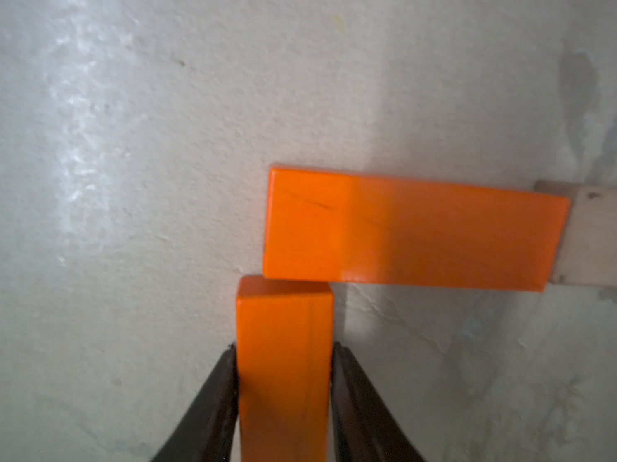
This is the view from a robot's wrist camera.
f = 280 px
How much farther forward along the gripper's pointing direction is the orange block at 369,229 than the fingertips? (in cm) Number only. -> 0.5
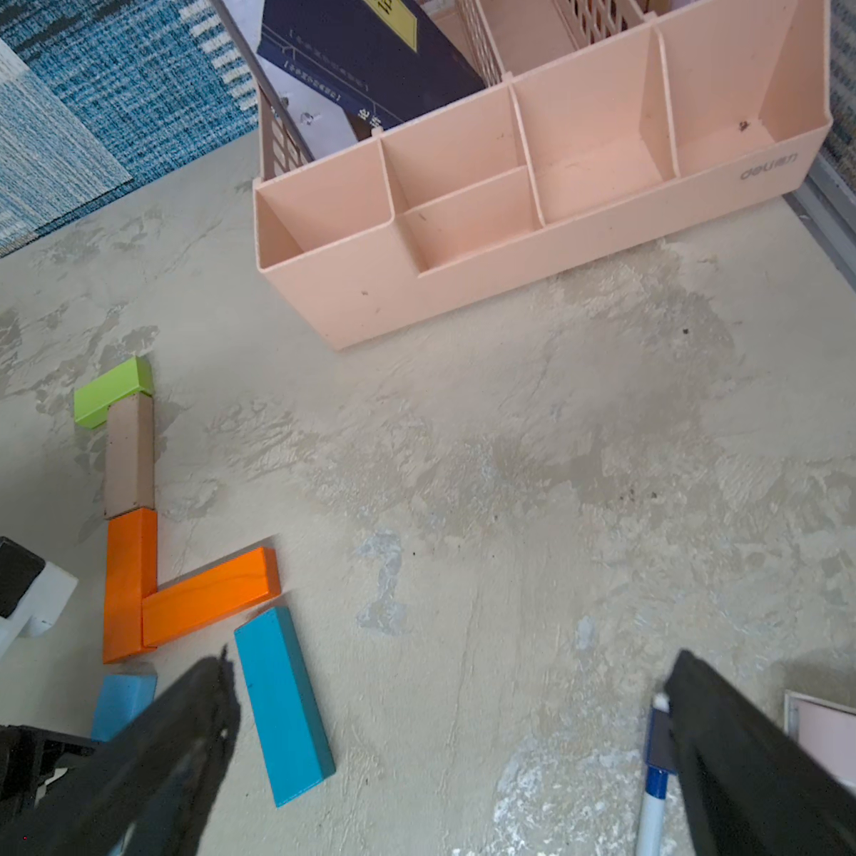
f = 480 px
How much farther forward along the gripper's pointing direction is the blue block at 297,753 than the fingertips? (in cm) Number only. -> 9.2
